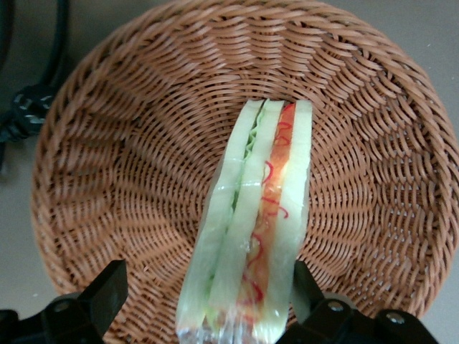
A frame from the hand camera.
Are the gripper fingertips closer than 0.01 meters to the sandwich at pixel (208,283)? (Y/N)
N
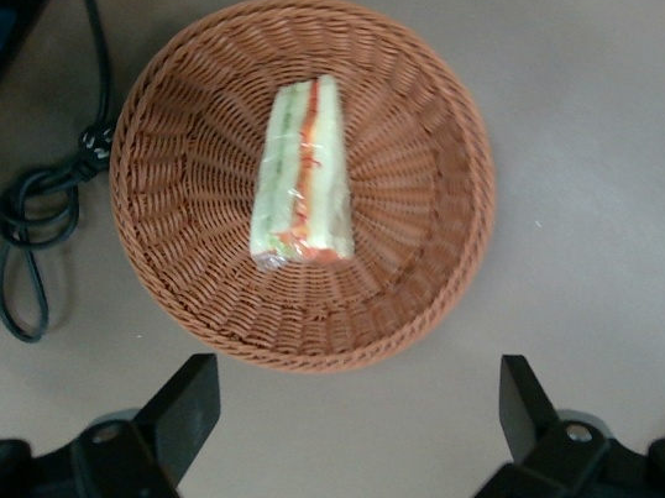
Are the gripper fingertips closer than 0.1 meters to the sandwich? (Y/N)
N
